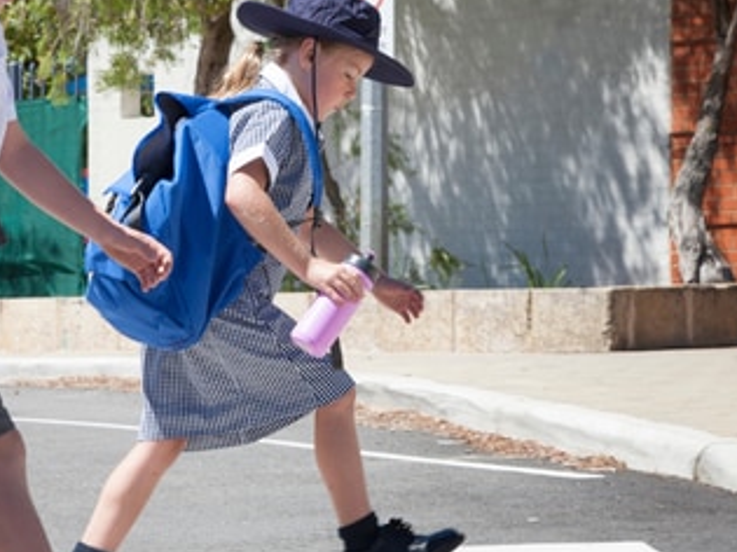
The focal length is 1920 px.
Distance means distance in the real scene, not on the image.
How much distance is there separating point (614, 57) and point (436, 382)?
7137mm

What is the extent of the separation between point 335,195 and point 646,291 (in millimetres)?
5015

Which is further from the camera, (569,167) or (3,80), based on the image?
(569,167)

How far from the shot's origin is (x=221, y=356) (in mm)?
5183

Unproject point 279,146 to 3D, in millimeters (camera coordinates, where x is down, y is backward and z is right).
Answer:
(-346, -5094, -237)

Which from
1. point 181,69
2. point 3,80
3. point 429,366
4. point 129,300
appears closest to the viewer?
point 3,80

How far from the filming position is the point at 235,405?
17.0ft

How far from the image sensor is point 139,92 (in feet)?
73.1

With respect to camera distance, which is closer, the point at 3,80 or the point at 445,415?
the point at 3,80

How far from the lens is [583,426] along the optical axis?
9011 mm

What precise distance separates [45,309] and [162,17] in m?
3.22

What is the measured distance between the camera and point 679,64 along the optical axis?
17367 millimetres

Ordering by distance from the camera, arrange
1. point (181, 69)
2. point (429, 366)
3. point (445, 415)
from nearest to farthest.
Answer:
1. point (445, 415)
2. point (429, 366)
3. point (181, 69)

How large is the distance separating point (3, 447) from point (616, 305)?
10553 millimetres

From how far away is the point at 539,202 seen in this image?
59.7 ft

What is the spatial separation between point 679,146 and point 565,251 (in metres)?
1.49

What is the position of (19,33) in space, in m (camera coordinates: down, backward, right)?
(-3.84, -30.10, -5.52)

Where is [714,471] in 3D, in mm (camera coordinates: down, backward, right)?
(790, -7850, 1397)

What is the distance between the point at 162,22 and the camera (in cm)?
1839

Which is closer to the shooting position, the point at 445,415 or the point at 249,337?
the point at 249,337

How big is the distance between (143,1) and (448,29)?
302 centimetres

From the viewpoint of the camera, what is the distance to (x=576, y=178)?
59.0 ft

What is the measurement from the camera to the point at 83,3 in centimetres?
1815
